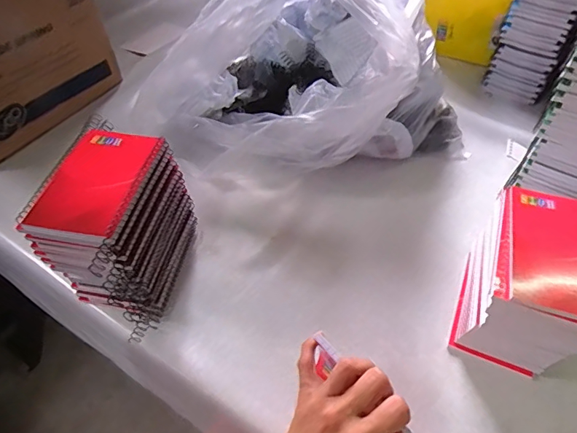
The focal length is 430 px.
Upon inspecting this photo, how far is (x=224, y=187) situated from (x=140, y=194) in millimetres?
204

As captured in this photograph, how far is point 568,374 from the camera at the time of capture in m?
0.419

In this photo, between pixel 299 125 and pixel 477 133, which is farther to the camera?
pixel 477 133

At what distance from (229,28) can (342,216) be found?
0.291m

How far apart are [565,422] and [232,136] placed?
0.460 m

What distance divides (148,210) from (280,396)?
0.712ft

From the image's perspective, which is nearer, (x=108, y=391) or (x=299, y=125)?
(x=299, y=125)

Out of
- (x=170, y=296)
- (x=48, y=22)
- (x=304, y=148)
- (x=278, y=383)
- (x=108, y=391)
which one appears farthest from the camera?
(x=108, y=391)

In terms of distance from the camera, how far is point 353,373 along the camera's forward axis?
341 mm

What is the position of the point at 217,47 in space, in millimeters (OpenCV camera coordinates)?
(-97, -231, 593)

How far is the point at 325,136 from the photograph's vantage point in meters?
0.542

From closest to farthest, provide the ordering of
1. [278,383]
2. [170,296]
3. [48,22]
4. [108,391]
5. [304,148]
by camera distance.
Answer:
[278,383]
[170,296]
[304,148]
[48,22]
[108,391]

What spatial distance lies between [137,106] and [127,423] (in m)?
0.884

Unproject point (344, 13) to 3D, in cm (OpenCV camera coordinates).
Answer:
(7.5, -27.4, 58.6)

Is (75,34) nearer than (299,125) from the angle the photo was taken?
No

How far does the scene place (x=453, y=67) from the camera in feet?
2.551

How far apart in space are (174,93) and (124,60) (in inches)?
10.26

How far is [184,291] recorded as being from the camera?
0.489 m

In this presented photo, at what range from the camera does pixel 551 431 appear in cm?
38.8

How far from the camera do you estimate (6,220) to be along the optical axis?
0.740 m

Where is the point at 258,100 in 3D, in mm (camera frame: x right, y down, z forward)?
(-42, -164, 616)

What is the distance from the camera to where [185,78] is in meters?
0.610

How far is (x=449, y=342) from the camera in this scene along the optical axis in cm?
44.5
